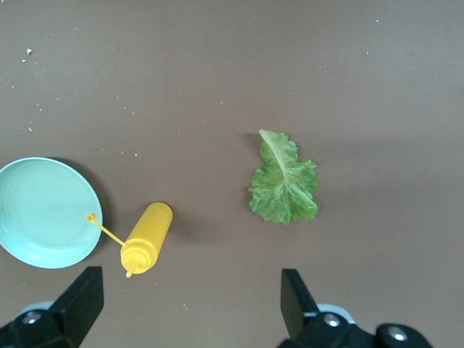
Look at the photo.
The leaf stays where it is. Does the yellow squeeze bottle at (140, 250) need to move up or down in the image to get there?

up

Taking the yellow squeeze bottle as the reference point, is the leaf to the right or to the left in the picture?

right

After a forward step of 0.2 m, would the gripper's fingertips sit short of the leaf? Return a boolean.

true

Looking at this image, if the gripper moves 0.09 m forward, will the fingertips stop short of the yellow squeeze bottle? Return a boolean.

true

